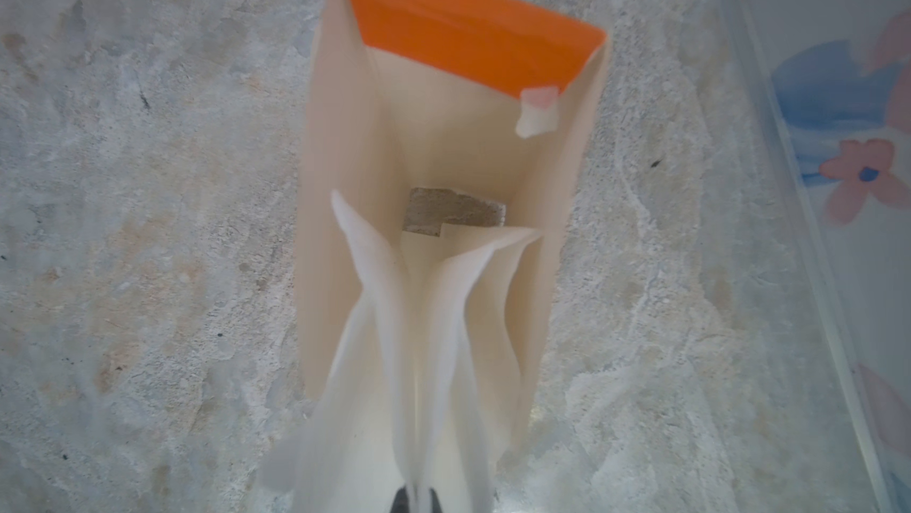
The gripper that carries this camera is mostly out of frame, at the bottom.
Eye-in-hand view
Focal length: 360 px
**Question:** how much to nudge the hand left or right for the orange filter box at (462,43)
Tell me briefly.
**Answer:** 0.011m right, more or less.

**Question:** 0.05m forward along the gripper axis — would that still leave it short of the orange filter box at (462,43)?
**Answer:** No.

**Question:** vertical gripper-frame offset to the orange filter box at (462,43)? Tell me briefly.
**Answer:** 0.099m up.

